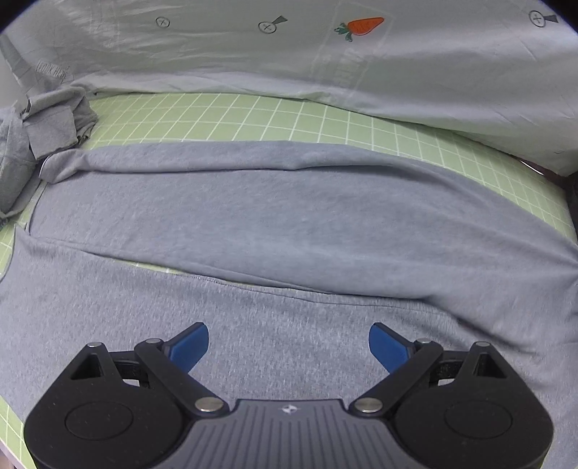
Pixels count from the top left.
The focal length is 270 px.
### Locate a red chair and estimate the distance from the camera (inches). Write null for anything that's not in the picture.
null

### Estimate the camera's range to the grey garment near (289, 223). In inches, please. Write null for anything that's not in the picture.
10.2

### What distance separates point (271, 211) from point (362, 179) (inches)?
4.5

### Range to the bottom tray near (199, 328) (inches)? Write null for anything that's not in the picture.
null

